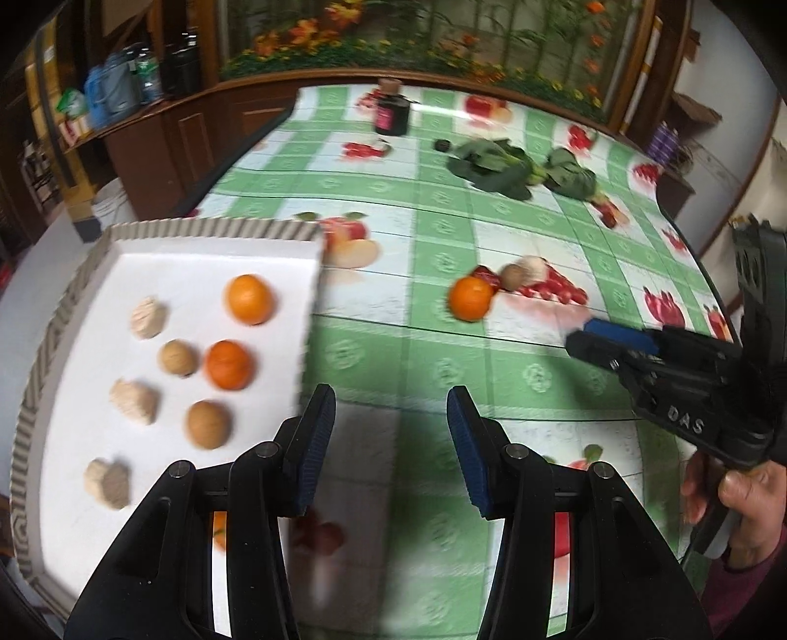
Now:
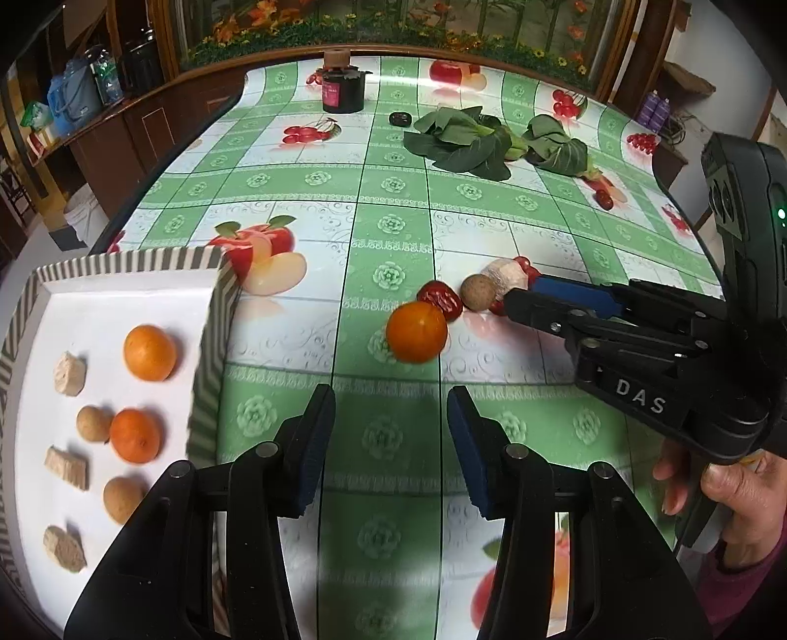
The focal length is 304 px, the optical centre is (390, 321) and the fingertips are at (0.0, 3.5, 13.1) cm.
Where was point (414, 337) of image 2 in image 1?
[471, 299]
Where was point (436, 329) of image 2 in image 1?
[485, 297]
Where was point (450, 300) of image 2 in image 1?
[493, 278]
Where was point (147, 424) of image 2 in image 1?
[244, 356]
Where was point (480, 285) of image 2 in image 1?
[513, 270]
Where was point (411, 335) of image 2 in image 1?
[469, 297]
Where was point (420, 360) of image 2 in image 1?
[472, 319]
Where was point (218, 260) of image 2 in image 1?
[319, 234]
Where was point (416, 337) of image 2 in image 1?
[472, 299]
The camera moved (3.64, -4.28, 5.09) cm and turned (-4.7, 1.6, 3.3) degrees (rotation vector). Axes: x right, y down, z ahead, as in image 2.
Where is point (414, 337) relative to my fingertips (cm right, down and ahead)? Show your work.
Same point in image 1: (471, 299)
Lens distortion: small
Without the rotation = (471, 299) rotated by (4.7, -1.6, -3.3) degrees = (461, 270)
Shift in y = 270 − 337 = -67 px
Pixels from centre = 270 − 321 = -51 px
Depth = (focal length × move down − pixels from centre × move ahead) / shift = (304 × (-4.28) − (-51) × 5.09) / (-67) = (-1301.12 − (-259.59)) / (-67) = -1041.53 / (-67) = 15.5 cm
Right of the camera = (x − centre x) × depth / focal length = (414 − 390) × 15.5 / 304 = 1.2 cm
Down from the camera = (y − centre y) × depth / focal length = (337 − 321) × 15.5 / 304 = 0.8 cm
From the fingertips = (right, down, depth) − fingertips = (1.2, 0.8, 15.5) − (0.0, 3.5, 13.1) = (1.2, -2.7, 2.4) cm
If I closed now, would that point be between the fingertips? no
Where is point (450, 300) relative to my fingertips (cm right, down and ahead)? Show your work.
Same point in image 1: (493, 278)
Lens distortion: small
Without the rotation = (493, 278) rotated by (4.7, -1.6, -3.3) degrees = (482, 247)
Shift in y = 247 − 300 = -53 px
Pixels from centre = 247 − 321 = -74 px
Depth = (focal length × move down − pixels from centre × move ahead) / shift = (304 × (-4.28) − (-74) × 5.09) / (-53) = (-1301.12 − (-376.66)) / (-53) = -924.46 / (-53) = 17.4 cm
Right of the camera = (x − centre x) × depth / focal length = (450 − 390) × 17.4 / 304 = 3.4 cm
Down from the camera = (y − centre y) × depth / focal length = (300 − 321) × 17.4 / 304 = -1.2 cm
From the fingertips = (right, down, depth) − fingertips = (3.4, -1.2, 17.4) − (0.0, 3.5, 13.1) = (3.4, -4.7, 4.3) cm
If I closed now, would that point be between the fingertips? no
